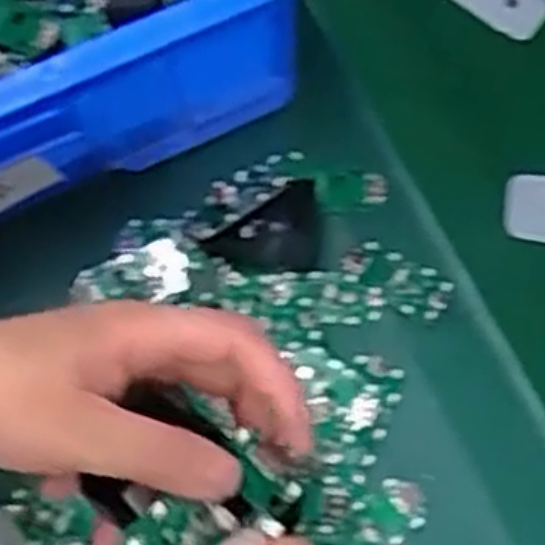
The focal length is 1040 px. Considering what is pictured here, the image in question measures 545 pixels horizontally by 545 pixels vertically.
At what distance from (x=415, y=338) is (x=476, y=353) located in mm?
36

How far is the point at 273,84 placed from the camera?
63.2 centimetres

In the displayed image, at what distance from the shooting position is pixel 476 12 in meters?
0.69

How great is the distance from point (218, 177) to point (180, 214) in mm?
31

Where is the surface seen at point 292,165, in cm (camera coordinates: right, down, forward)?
(1.3, -6.6, 63.9)

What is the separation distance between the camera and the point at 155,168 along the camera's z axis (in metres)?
0.63

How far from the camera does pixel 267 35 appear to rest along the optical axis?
0.57 meters

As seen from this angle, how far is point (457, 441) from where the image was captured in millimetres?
583

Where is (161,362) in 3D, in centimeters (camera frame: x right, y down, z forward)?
(-3.7, 3.0, 35.2)

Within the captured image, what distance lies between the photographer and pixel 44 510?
0.58 metres

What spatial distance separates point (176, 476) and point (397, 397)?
0.27m

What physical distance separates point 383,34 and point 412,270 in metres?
0.21

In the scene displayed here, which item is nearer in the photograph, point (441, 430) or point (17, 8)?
point (441, 430)

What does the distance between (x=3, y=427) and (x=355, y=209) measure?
1.104 feet

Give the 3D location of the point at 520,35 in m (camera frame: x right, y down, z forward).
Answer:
(0.167, -0.160, 0.687)

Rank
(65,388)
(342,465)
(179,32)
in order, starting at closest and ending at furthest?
(65,388), (179,32), (342,465)

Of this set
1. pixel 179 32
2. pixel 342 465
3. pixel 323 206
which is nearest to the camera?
pixel 179 32

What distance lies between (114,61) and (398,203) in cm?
20.7

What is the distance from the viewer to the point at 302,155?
0.64m

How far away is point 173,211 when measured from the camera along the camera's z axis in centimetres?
62.6

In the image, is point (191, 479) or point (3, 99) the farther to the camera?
point (3, 99)

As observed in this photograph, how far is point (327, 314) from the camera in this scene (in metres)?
0.61

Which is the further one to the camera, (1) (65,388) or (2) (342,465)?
(2) (342,465)
